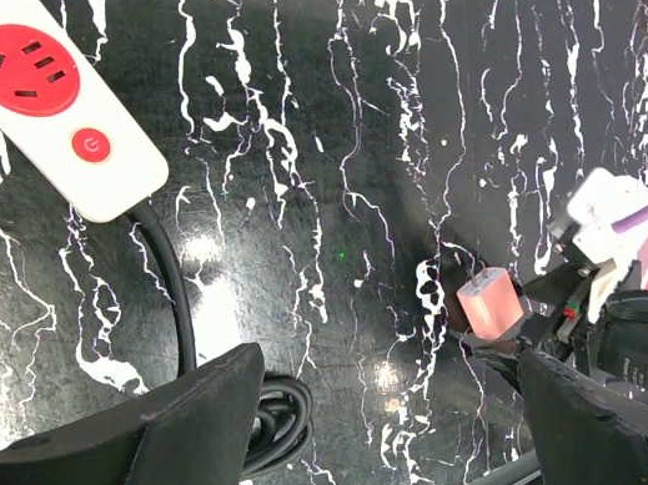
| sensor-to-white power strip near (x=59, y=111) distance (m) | 0.21 |
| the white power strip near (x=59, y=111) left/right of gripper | left |
